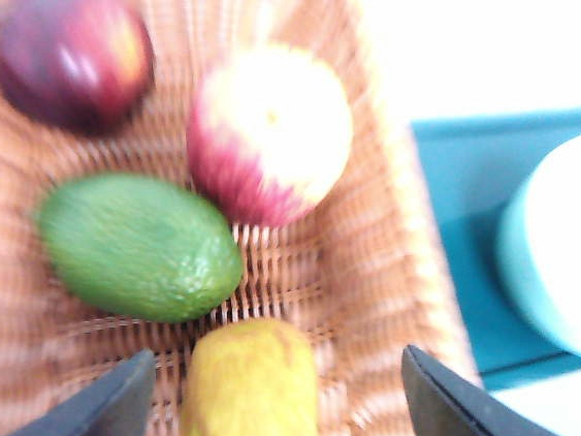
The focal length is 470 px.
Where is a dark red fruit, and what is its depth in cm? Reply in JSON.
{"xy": [71, 62], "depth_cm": 18.8}
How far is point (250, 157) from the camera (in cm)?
18.3
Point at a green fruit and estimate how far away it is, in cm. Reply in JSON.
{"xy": [139, 249], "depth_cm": 17.8}
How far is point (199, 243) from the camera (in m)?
0.184
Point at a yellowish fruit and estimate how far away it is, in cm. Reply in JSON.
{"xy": [249, 404], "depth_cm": 16.9}
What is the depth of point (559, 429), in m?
0.259
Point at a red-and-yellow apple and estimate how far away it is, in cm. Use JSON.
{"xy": [267, 135], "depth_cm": 18.3}
